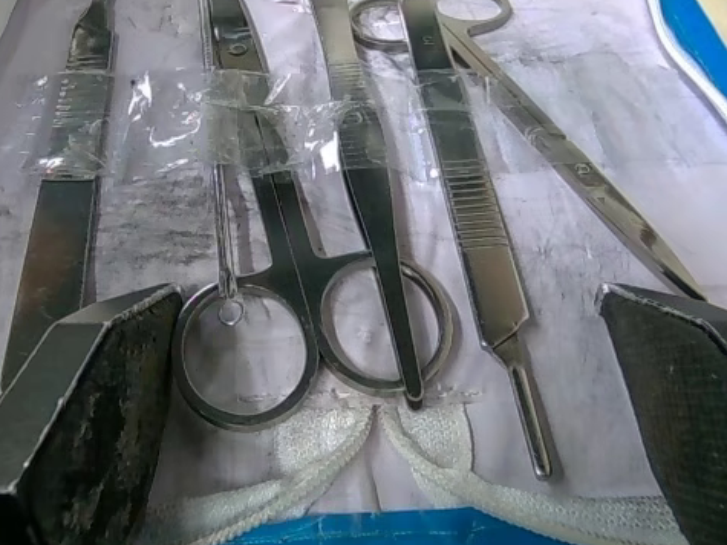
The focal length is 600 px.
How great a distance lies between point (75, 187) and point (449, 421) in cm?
7.7

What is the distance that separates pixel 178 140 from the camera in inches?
4.53

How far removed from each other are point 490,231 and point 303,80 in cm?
5.3

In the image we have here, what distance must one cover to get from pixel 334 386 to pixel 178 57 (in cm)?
8.5

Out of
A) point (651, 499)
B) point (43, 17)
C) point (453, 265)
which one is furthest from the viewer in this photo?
point (43, 17)

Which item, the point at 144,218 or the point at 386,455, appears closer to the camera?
the point at 386,455

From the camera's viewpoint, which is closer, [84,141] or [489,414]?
[489,414]

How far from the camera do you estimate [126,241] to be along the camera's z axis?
102 millimetres

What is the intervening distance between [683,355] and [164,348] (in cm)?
7.2

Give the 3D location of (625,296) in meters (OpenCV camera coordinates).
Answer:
(0.041, 0.004, 0.097)

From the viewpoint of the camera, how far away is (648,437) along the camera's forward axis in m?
0.085

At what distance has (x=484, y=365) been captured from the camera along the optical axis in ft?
0.312

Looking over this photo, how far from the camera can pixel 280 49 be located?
13.5cm

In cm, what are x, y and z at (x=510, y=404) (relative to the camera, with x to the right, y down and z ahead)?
(2.2, 2.0, 9.1)

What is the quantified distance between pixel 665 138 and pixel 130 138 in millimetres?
107

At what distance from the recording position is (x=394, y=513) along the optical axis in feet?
0.265

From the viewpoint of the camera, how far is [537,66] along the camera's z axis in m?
0.138

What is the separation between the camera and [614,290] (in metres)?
0.096

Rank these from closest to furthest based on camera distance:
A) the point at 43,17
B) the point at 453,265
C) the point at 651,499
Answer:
1. the point at 651,499
2. the point at 453,265
3. the point at 43,17

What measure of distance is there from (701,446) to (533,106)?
0.077 metres

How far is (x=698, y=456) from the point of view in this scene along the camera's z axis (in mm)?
77

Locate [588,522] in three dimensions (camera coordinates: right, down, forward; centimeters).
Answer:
(2.9, 3.3, 8.1)

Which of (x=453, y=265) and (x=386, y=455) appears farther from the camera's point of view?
(x=453, y=265)
